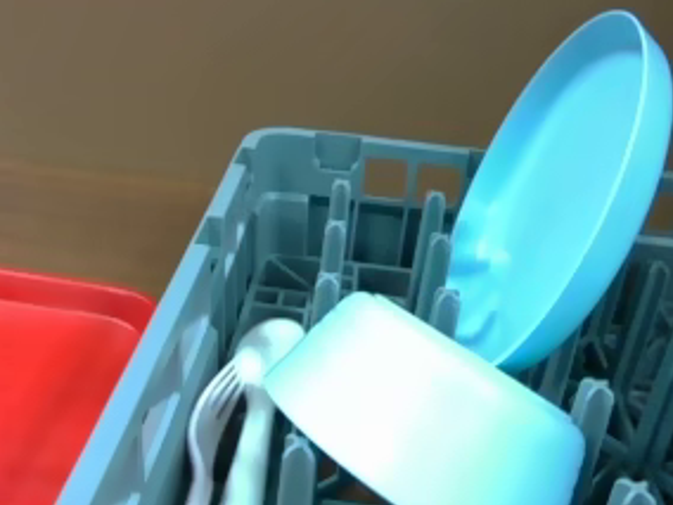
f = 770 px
Comparing the point at (155, 58) and the point at (188, 278), the more distant object is the point at (155, 58).
The camera sees the point at (425, 176) at a depth of 47.5 cm.
The point at (550, 238) lies at roughly 38.9 cm from the camera.
From the lens, the point at (396, 468) is about 23.7 cm away.
